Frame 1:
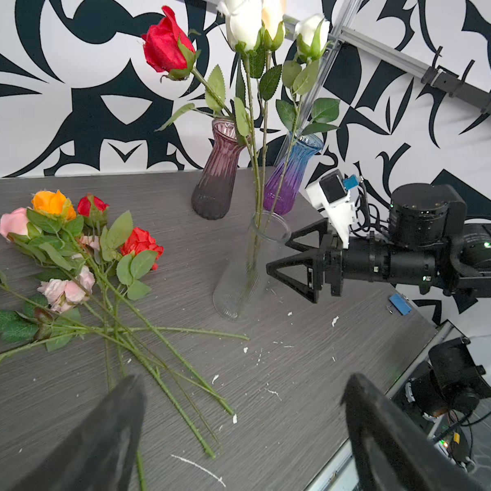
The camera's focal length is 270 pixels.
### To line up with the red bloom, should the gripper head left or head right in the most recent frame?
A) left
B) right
A

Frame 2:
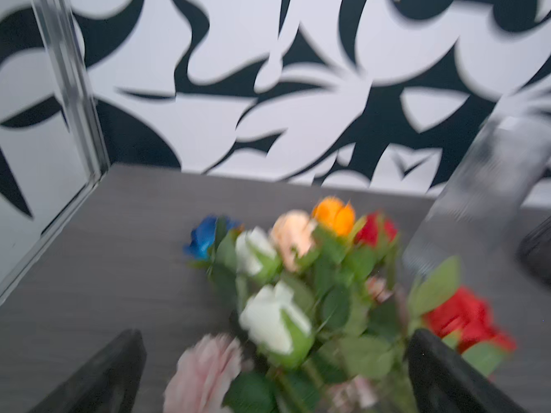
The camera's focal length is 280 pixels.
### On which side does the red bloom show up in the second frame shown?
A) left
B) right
B

